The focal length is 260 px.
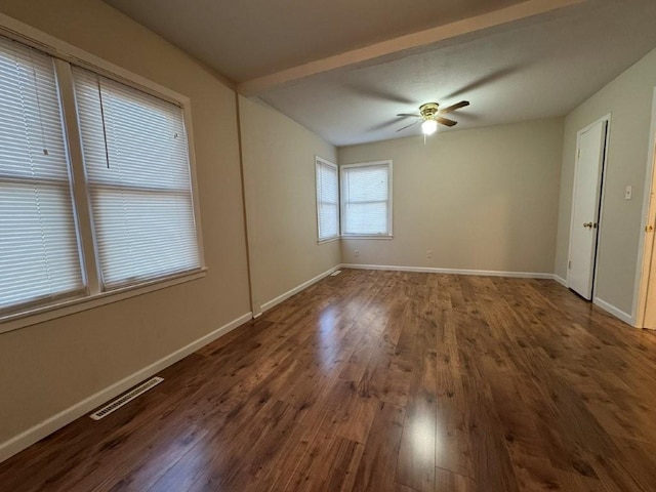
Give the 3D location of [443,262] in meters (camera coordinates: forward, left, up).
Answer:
(4.98, -2.20, -0.32)

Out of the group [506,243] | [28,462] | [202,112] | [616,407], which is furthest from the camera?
[506,243]

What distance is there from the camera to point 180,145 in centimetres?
220

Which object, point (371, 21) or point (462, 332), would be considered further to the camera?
point (462, 332)

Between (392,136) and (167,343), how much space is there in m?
4.67

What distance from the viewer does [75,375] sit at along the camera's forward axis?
158cm

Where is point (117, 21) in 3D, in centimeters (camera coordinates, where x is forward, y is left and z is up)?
(176, 142, 152)

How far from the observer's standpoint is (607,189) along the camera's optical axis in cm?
294

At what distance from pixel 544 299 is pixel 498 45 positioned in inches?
119

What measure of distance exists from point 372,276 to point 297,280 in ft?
5.19

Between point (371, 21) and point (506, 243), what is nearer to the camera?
point (371, 21)

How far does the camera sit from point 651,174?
2.37 metres

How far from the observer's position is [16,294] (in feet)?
4.52

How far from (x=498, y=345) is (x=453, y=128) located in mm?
3716

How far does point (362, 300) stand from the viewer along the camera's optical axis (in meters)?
3.62

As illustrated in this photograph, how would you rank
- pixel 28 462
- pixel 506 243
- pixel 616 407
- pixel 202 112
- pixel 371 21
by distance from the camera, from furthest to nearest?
pixel 506 243
pixel 202 112
pixel 371 21
pixel 616 407
pixel 28 462

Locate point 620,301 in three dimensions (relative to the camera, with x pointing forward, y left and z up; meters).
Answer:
(2.72, -3.05, -0.58)

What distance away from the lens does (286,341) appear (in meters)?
2.51

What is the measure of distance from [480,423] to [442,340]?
99 centimetres

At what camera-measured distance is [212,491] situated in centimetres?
114

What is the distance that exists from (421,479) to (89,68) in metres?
2.91

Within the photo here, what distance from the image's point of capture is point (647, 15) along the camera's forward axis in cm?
190

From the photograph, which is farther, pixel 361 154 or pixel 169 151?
pixel 361 154
